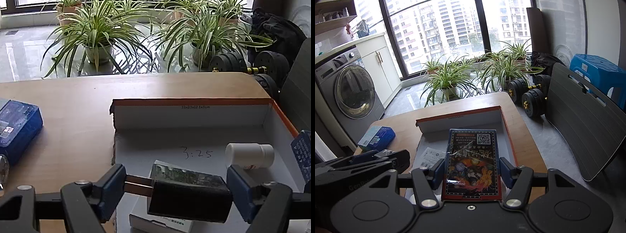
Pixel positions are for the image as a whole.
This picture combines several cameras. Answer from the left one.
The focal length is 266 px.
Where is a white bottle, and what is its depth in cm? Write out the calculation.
Pixel: (249, 155)
Endpoints: (249, 143), (249, 168)
Apparent span = 168 - 143 = 25 px
Physical span ≈ 3.0 cm
Depth = focal length · physical span / apparent span = 266 · 3.0 / 25 = 31.9 cm
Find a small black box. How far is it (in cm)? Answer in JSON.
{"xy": [189, 201], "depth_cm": 12.8}
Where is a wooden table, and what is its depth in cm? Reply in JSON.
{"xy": [79, 123], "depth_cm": 36.0}
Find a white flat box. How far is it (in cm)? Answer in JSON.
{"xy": [161, 226], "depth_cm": 22.4}
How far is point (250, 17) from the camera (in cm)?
145.0
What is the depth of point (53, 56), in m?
1.265
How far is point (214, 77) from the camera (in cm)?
50.4
